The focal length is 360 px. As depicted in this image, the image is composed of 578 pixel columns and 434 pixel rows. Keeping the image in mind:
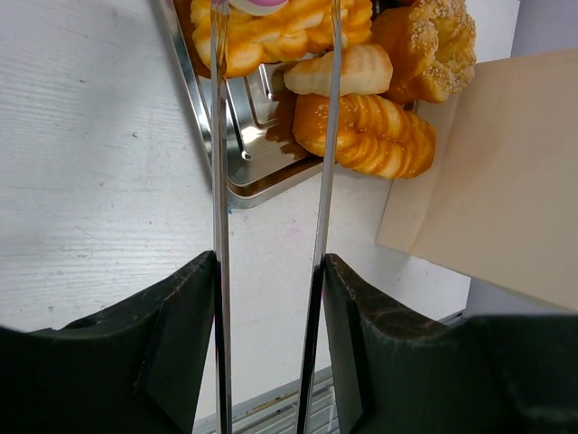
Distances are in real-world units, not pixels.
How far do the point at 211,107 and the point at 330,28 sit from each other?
149 millimetres

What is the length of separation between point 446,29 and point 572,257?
27.0cm

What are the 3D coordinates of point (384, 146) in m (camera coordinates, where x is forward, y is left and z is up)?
(0.397, -0.115, 0.083)

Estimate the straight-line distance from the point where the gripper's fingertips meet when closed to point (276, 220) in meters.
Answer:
0.224

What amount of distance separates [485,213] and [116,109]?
0.395m

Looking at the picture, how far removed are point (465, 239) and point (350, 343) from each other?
1.290 feet

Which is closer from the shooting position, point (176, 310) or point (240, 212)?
point (176, 310)

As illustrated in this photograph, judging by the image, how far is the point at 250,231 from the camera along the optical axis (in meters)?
0.352

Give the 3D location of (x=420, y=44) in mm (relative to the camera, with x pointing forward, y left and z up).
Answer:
(359, -141, 179)

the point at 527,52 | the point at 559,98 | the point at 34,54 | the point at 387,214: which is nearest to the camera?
the point at 34,54

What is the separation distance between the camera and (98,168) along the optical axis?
25.0 centimetres

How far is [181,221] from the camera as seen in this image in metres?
0.301

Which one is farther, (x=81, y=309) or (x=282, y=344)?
(x=282, y=344)

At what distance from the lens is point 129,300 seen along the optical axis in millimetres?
94

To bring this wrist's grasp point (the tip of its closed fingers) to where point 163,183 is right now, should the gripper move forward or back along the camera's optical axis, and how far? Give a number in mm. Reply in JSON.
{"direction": "forward", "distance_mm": 135}

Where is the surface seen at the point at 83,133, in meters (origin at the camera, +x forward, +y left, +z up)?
(0.241, 0.136, 0.059)

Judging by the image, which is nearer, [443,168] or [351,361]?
[351,361]

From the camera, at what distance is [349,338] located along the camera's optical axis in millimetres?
88

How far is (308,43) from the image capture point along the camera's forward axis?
32.9 centimetres

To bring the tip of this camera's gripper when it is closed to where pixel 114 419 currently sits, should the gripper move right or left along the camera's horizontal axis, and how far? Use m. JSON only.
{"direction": "left", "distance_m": 0.026}

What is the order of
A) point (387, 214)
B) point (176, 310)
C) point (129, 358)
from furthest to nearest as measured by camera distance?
point (387, 214)
point (176, 310)
point (129, 358)

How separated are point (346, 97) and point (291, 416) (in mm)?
390

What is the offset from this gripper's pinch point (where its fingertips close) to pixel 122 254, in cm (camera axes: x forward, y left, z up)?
(12.3, 11.8, -1.0)

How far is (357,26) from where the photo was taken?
37.1cm

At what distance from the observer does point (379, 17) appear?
1.337 feet

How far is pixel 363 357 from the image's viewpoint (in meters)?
0.073

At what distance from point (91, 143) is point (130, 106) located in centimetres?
3.9
